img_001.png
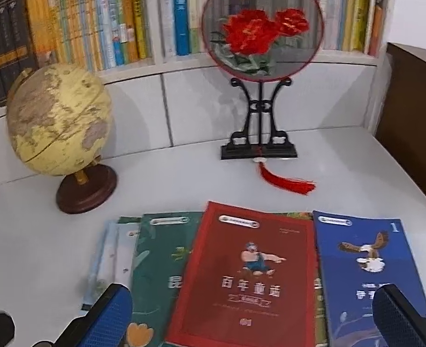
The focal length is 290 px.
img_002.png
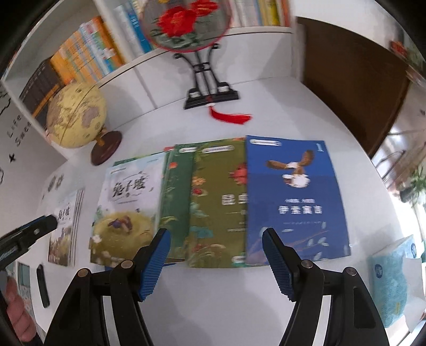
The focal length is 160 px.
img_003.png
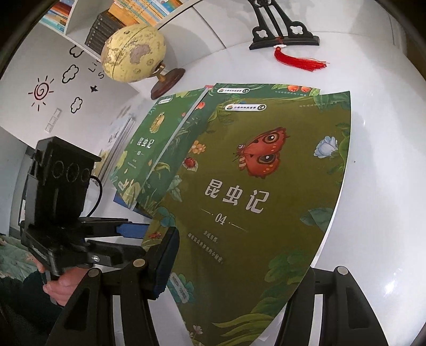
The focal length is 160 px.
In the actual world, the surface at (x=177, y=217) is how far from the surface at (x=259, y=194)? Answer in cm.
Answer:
7.6
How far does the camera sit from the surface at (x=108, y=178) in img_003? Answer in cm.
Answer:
38.8
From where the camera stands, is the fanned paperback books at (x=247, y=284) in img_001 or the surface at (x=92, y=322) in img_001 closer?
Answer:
surface at (x=92, y=322) in img_001
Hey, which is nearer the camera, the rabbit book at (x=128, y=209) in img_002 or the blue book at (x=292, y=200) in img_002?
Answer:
blue book
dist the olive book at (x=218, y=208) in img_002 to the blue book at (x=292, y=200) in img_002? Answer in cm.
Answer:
11.4
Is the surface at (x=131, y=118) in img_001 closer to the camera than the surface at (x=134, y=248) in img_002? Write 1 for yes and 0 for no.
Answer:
0
